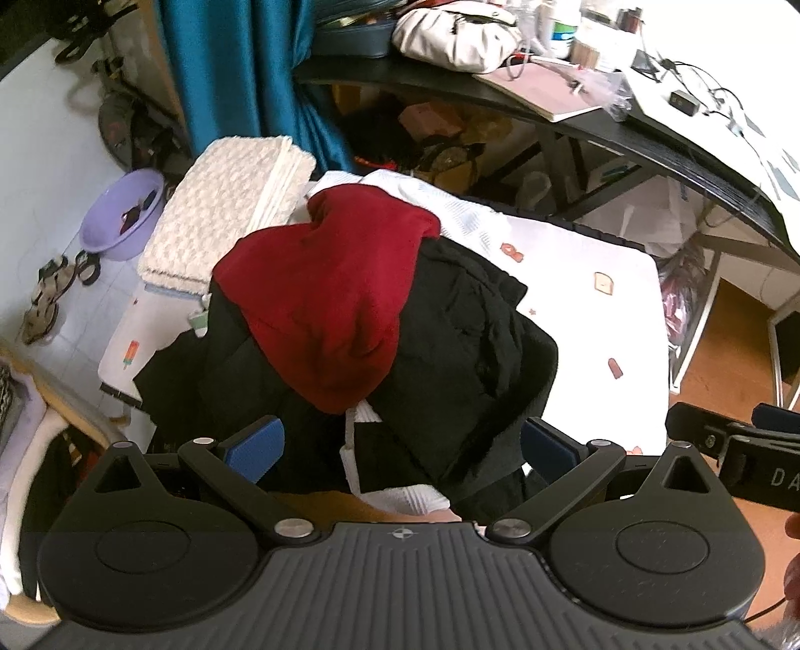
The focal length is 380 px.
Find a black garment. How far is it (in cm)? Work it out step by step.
Pixel: (473, 369)
Edges: (395, 361), (540, 414)
Span in pixels = sqrt((540 - 395)^2 + (414 - 361)^2) = 154 px
Physical span ≈ 17.5 cm
Depth = focal length * physical span / span in pixels = 380 * 17.5 / 154 = 43.2 cm
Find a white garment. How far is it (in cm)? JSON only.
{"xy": [415, 499], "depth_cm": 38.3}
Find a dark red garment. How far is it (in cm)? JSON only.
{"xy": [320, 292], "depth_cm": 39.5}
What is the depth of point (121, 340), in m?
0.510
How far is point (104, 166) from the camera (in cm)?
102.6
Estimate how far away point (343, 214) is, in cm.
44.0
